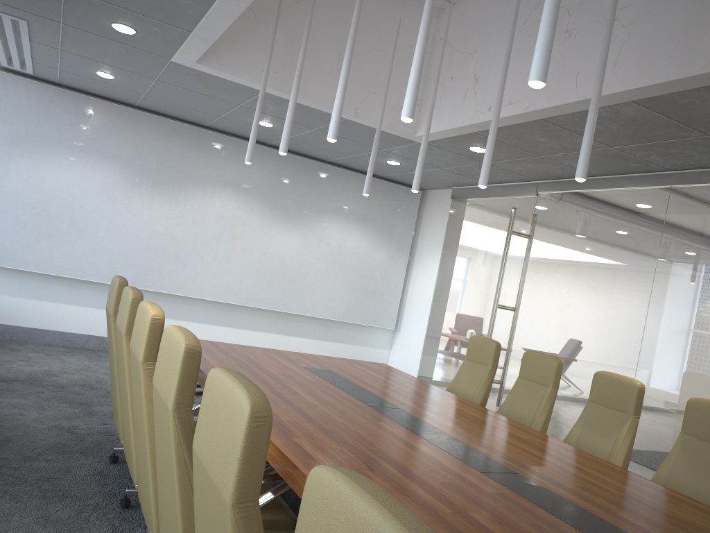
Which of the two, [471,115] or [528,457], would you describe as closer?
[528,457]

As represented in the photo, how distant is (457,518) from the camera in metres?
2.39

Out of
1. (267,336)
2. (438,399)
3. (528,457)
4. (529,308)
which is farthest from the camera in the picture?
(267,336)

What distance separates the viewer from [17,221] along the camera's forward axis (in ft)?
26.5

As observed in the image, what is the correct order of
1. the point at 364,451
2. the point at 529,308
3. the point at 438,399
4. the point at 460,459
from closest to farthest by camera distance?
the point at 364,451 → the point at 460,459 → the point at 438,399 → the point at 529,308

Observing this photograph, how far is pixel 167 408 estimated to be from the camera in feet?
7.34

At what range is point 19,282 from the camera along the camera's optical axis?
8315 mm

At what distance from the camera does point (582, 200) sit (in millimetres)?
7627

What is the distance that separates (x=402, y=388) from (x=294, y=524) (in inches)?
83.5

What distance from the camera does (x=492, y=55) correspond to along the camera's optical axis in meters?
6.13

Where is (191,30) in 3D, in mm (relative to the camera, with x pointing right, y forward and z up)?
(-1369, 5157, 1980)

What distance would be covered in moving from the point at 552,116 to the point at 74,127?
6.23 meters

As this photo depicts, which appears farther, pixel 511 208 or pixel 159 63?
pixel 511 208

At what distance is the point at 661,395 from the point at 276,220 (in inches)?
231

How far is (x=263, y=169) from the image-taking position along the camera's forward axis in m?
9.49

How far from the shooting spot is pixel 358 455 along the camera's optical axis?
2976mm

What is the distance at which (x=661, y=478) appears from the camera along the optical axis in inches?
160

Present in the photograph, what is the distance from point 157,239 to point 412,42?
4.52 m

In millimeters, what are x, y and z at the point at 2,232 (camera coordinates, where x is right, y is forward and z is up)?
(-4588, 8001, 447)

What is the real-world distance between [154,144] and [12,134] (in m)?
1.78

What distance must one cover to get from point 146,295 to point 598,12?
6952 millimetres

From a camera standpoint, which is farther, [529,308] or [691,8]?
[529,308]

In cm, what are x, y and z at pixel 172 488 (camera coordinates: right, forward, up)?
(-67, 225, -81)
